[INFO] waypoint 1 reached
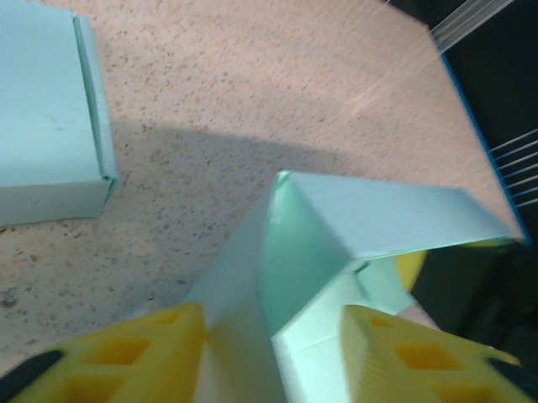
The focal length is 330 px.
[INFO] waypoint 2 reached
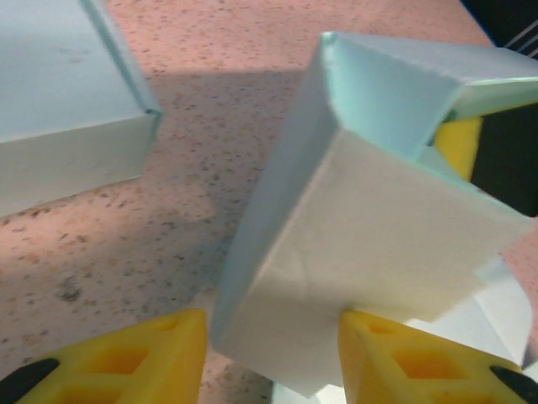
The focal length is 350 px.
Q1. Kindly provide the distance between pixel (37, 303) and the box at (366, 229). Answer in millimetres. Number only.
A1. 115

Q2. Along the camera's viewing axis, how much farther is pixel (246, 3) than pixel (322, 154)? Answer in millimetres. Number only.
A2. 198

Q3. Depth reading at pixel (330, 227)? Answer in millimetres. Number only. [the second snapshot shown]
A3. 74

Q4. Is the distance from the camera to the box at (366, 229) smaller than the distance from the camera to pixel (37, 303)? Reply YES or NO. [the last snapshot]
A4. YES

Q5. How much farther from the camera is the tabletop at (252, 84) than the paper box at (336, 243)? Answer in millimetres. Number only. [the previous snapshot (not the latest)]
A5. 207

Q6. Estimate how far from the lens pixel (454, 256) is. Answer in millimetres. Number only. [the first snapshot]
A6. 180

